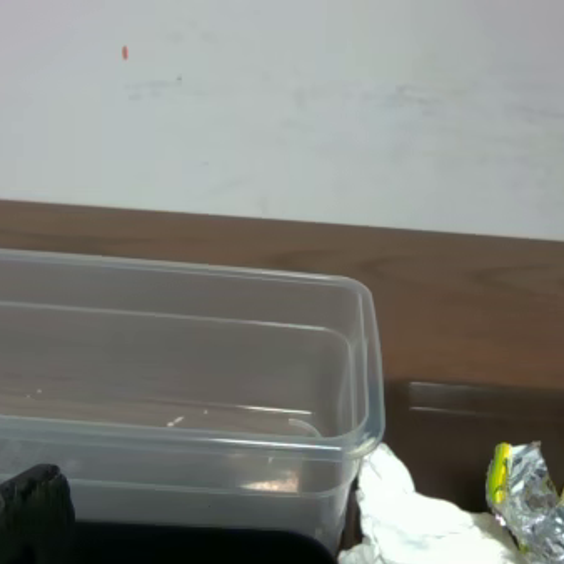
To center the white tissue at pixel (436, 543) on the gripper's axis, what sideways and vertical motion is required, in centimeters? Right: 5.6 centimeters, then down: 14.5 centimeters
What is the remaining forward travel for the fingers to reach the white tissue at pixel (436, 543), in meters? 0.110 meters
